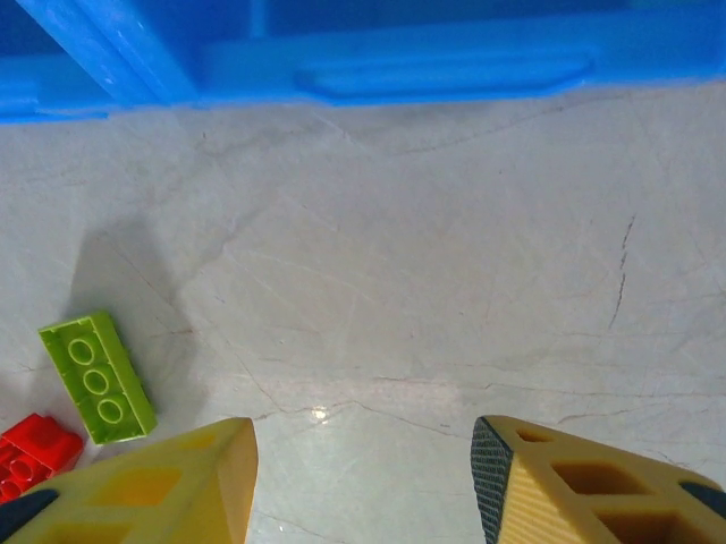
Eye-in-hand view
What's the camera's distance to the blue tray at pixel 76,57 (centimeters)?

The depth is 10.9 cm.

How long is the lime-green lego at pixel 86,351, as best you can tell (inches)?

Maybe 2.5 in.

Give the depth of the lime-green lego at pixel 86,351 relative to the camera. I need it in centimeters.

That's 21.0 cm.

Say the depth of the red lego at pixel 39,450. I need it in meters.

I'd estimate 0.216 m.

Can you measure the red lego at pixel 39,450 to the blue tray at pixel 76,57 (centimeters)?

About 19.6 cm, straight-line.

